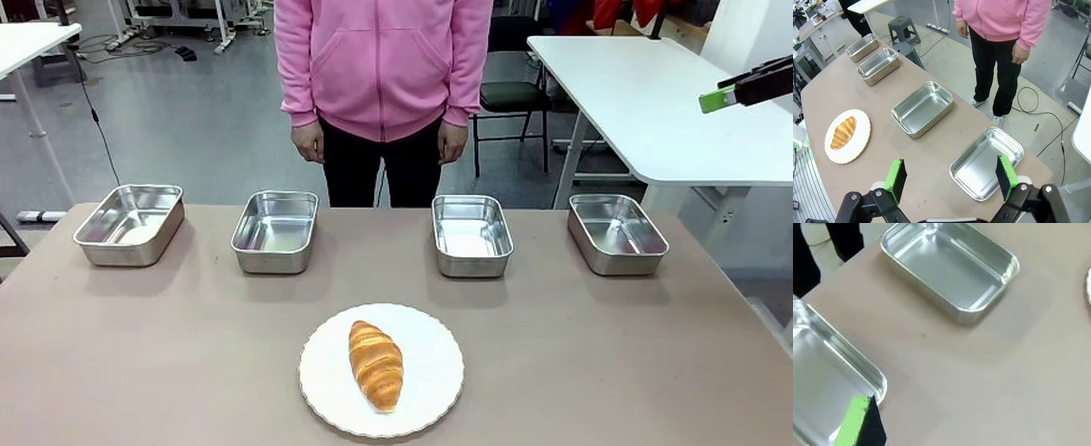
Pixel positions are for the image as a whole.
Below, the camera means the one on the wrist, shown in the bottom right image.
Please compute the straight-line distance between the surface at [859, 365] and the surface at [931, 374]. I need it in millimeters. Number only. 98
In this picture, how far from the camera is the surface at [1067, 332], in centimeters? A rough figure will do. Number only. 59
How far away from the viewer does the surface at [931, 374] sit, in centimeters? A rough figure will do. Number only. 55
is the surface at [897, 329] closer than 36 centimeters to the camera no
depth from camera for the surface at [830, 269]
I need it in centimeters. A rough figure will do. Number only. 165
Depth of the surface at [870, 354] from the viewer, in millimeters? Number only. 552
